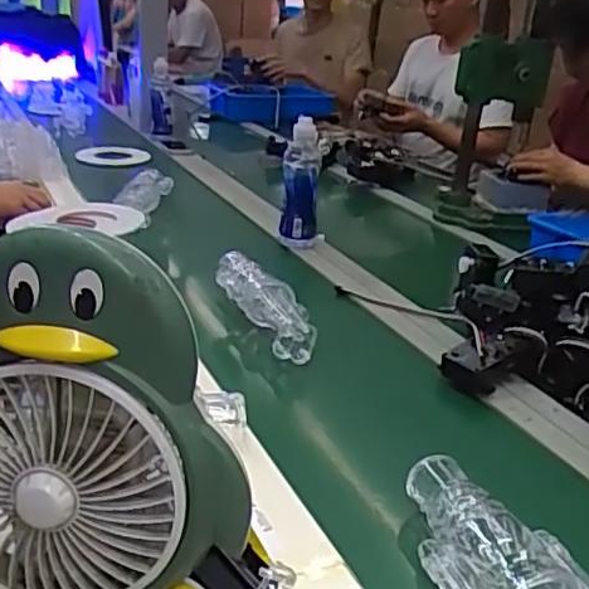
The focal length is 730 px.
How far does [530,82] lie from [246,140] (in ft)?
4.163

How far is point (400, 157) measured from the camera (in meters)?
1.948

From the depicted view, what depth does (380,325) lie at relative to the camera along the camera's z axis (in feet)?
3.752

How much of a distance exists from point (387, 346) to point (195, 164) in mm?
1058

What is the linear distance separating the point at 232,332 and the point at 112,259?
65.8 cm

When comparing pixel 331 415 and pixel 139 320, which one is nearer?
pixel 139 320

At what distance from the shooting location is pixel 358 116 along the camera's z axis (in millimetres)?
2359

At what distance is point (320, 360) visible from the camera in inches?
48.21

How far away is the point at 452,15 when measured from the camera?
2.221 metres

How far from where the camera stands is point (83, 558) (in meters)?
0.495

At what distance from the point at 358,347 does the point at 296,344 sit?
214 mm

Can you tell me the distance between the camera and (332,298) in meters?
1.201

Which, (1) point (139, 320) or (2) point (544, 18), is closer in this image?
(1) point (139, 320)

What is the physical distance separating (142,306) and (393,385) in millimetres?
735

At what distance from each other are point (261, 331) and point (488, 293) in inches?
12.74

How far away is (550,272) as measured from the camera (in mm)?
1021

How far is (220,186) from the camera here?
6.019 feet

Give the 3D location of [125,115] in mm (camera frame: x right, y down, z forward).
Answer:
(-628, -664, 2717)

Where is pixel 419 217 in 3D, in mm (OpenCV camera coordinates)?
(287, -177, 1697)

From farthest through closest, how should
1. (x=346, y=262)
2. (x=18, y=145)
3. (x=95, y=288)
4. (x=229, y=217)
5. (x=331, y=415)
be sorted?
(x=18, y=145) → (x=229, y=217) → (x=346, y=262) → (x=331, y=415) → (x=95, y=288)

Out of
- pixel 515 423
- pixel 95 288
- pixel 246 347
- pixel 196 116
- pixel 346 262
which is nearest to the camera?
pixel 95 288

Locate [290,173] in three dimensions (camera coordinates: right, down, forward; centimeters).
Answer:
(-0.9, -22.5, 136.7)

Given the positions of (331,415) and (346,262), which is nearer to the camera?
(331,415)
